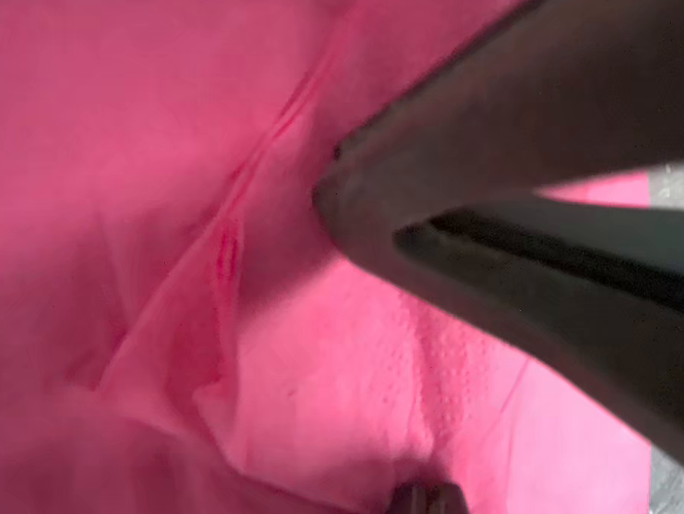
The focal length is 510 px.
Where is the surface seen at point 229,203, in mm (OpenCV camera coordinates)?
(-15, -7, 73)

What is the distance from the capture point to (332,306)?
8.3 cm

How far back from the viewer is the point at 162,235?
0.07 metres

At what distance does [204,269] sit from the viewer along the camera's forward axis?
0.240 ft

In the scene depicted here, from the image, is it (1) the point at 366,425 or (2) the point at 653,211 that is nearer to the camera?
(2) the point at 653,211

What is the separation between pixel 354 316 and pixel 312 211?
18mm

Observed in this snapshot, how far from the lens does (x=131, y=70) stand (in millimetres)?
67

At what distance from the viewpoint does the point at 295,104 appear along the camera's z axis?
7.4 centimetres

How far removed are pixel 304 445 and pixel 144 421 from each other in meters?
0.02

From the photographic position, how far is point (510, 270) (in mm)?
63

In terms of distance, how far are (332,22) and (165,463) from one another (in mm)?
63

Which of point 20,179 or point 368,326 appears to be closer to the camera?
point 20,179

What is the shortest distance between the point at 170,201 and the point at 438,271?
0.119 ft

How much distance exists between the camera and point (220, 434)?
7.8cm

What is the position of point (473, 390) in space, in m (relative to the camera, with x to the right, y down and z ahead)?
(0.025, 0.023, 0.094)

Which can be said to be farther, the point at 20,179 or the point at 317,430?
the point at 317,430

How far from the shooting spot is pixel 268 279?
0.08 metres

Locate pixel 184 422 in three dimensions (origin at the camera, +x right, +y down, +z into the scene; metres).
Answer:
(-0.021, 0.021, 0.076)

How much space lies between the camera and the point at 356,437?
88 mm

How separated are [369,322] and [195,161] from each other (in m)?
0.04
